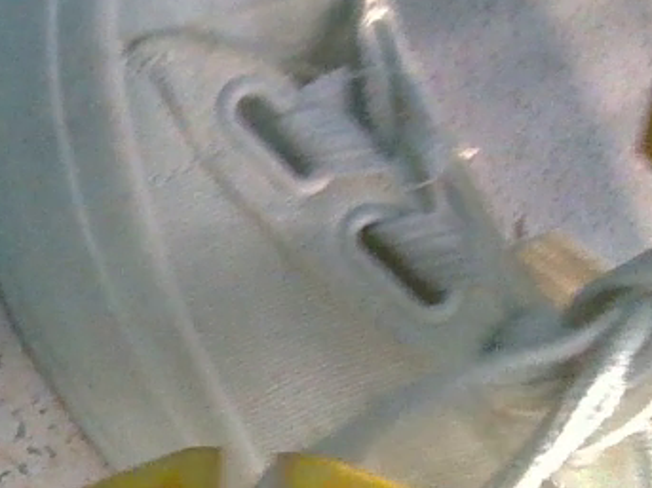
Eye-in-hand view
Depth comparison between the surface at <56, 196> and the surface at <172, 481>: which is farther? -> surface at <56, 196>
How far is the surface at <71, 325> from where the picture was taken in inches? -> 5.1
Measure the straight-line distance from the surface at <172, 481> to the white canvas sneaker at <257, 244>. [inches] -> 2.0
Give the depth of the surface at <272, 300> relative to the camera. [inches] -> 4.9
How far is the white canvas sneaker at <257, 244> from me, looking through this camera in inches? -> 4.9
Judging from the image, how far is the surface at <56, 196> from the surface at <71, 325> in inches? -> 0.9
